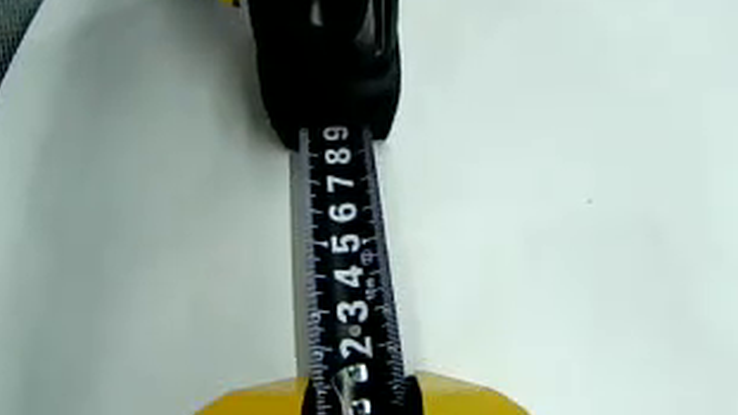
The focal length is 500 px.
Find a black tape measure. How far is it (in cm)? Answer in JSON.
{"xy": [352, 302], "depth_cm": 13.0}
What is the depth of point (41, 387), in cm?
12.1
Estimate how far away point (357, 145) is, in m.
0.156
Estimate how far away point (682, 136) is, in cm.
16.7
